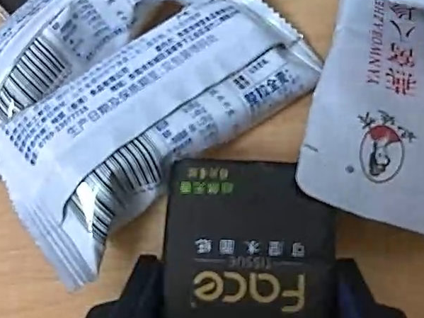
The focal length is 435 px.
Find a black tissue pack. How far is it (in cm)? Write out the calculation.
Location: (245, 278)
Edges: (163, 273), (337, 276)
Size in the image = √((337 − 163)² + (276 − 273)²) = 174 px
Physical size ≈ 4.5 cm
Distance from the camera = focal length × physical size / size in the image = 435 × 4.5 / 174 = 11.2 cm
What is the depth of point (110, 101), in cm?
12.2
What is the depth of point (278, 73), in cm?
14.0
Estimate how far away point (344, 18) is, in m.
0.150
